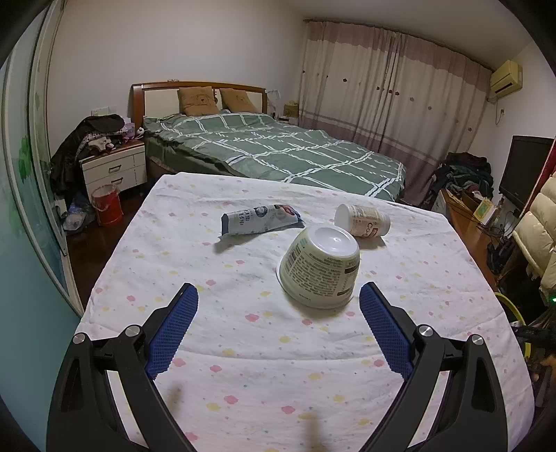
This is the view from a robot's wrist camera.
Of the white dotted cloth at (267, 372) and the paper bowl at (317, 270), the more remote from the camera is the paper bowl.
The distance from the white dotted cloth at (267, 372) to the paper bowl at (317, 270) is 0.098 meters.
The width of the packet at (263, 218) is 0.033 meters.
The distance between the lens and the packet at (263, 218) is 0.270 meters.
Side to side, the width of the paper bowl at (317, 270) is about 0.076 meters.
